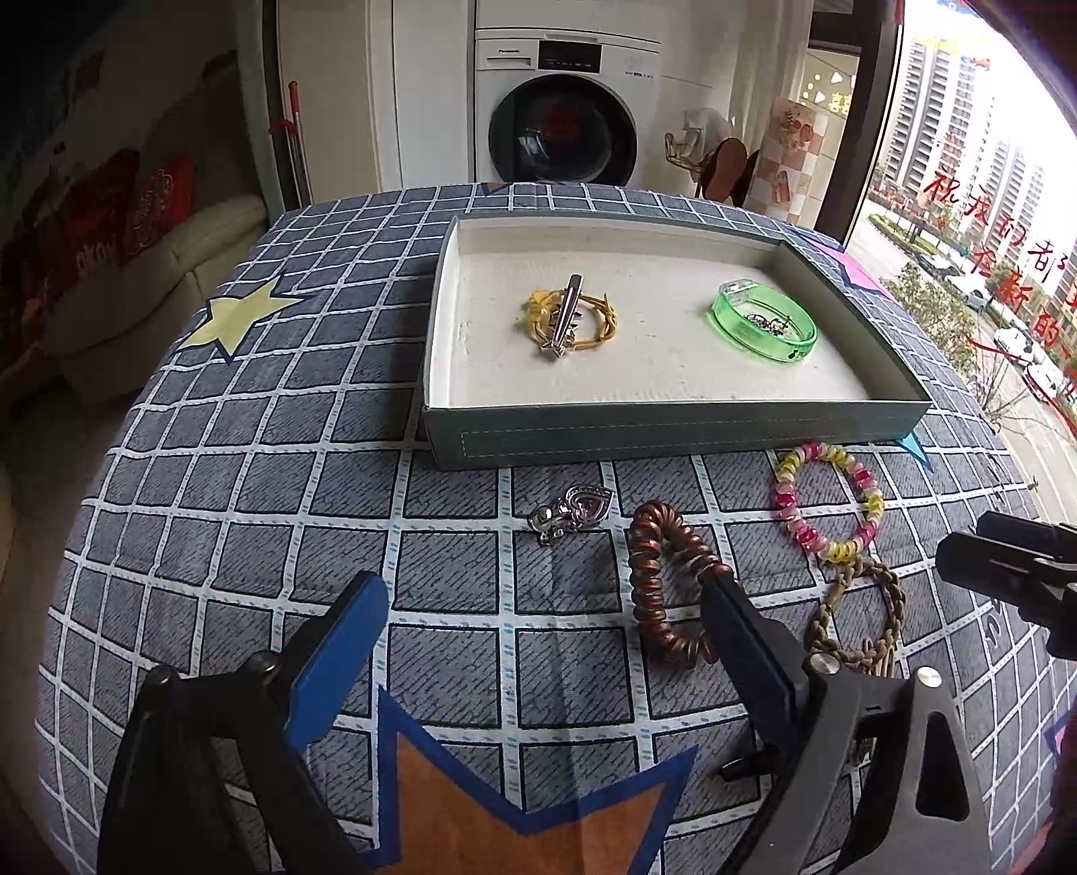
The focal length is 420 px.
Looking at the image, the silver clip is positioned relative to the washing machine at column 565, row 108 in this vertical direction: down.
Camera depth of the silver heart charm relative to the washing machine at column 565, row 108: closer.
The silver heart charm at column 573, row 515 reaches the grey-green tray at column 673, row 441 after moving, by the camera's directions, 4.4 cm right, 2.8 cm up and 1.5 cm forward.
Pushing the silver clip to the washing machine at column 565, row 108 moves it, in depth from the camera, farther
